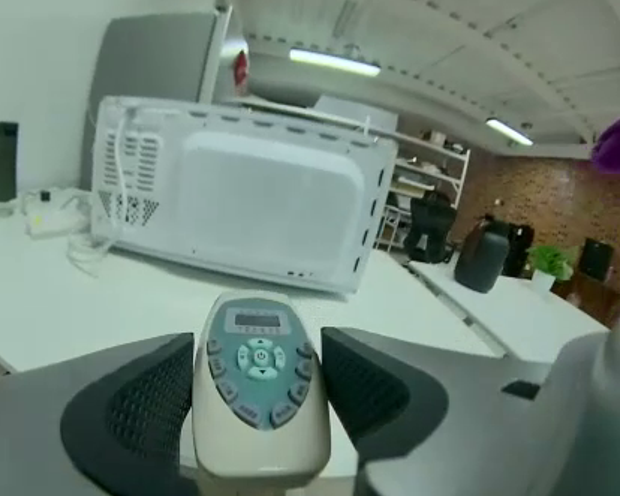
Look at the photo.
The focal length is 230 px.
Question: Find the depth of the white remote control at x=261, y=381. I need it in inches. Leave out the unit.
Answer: 3

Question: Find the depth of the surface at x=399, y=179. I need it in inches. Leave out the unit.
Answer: 137

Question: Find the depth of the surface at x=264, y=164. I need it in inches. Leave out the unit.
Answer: 10

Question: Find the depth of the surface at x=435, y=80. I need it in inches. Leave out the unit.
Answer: 118

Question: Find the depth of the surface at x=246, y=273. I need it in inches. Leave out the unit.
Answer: 13

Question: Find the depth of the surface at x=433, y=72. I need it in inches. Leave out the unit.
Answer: 110

